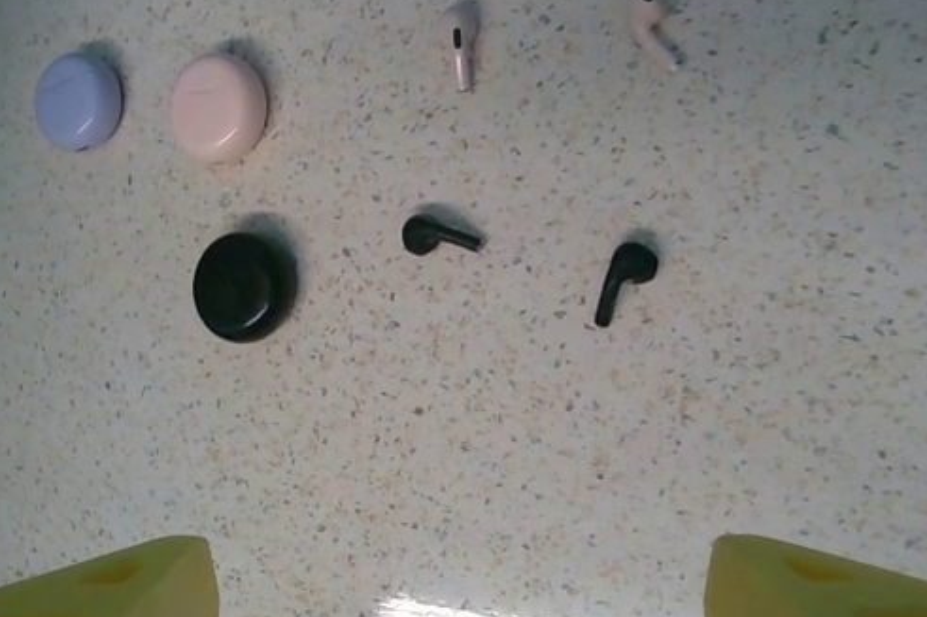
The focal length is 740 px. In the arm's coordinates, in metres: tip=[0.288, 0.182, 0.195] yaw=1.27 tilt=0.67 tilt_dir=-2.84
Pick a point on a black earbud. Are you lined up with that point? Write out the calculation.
Black earbud: pixel (631, 263)
Going straight down, the gripper lands at: (673, 432)
Offset right in the image ≈ -0.011 m
Offset up in the image ≈ 0.059 m
Image right, in the arm's axes = (cos(yaw), sin(yaw)) = (cos(1.27), sin(1.27)) = (0.296, 0.955)
Image up, in the arm's axes = (-sin(yaw), cos(yaw)) = (-0.955, 0.296)
Move = offset right × image right + offset up × image up = -0.011 × (0.296, 0.955) + 0.059 × (-0.955, 0.296) = (-0.060, 0.007) m
New position = tip + move = (0.288, 0.182) + (-0.060, 0.007) = (0.228, 0.189) m
Length of the move = √((-0.060)² + 0.007²) = 0.060 m
Lined up (within 0.02 m)? 0.060 ≥ 0.02, so no
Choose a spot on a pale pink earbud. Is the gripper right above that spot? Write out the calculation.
Pale pink earbud: pixel (648, 12)
Going straight down, the gripper lands at: (673, 432)
Offset right in the image ≈ -0.001 m
Offset up in the image ≈ 0.146 m
Image right, in the arm's axes = (cos(yaw), sin(yaw)) = (cos(1.27), sin(1.27)) = (0.296, 0.955)
Image up, in the arm's axes = (-sin(yaw), cos(yaw)) = (-0.955, 0.296)
Move = offset right × image right + offset up × image up = -0.001 × (0.296, 0.955) + 0.146 × (-0.955, 0.296) = (-0.140, 0.042) m
New position = tip + move = (0.288, 0.182) + (-0.140, 0.042) = (0.148, 0.224) m
Length of the move = √((-0.140)² + 0.042²) = 0.146 m
Lined up (within 0.02 m)? 0.146 ≥ 0.02, so no
